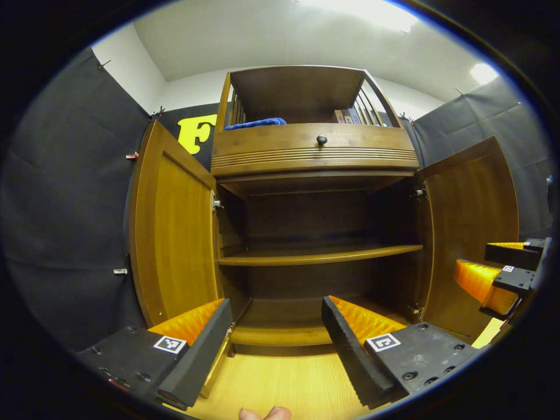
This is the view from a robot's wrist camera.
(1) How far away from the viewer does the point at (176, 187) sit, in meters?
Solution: The point at (176, 187) sits about 0.236 meters away.
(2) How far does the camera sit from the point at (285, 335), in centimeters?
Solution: That's 42.9 centimeters.
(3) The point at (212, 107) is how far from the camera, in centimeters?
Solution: About 100.3 centimeters.
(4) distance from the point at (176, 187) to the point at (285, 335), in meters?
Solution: Just about 0.517 meters.
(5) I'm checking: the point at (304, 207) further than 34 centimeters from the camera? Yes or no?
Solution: yes
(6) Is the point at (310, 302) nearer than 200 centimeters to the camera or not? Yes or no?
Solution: yes
